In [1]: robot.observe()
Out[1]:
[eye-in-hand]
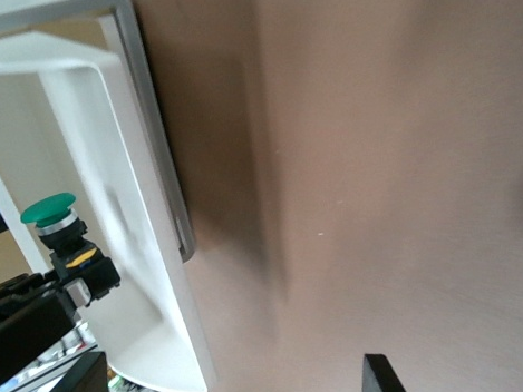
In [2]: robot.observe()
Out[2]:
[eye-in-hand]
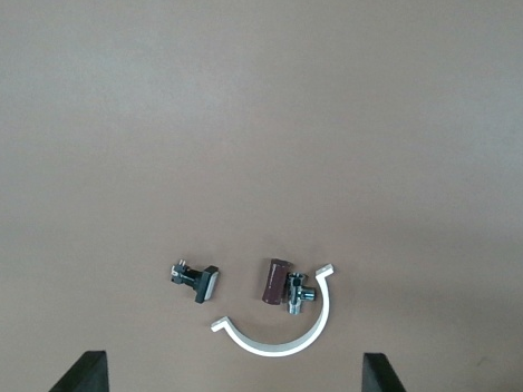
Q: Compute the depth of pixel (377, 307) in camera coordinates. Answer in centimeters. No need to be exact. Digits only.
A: 63
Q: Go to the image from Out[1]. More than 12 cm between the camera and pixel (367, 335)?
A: Yes.
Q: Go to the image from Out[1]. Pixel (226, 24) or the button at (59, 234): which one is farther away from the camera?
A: button at (59, 234)
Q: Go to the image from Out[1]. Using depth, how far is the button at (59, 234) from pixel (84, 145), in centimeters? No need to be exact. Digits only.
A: 8
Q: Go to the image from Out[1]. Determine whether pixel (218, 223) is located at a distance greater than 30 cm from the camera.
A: Yes.
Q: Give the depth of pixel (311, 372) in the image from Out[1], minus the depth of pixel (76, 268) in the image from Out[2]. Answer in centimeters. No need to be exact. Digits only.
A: -28
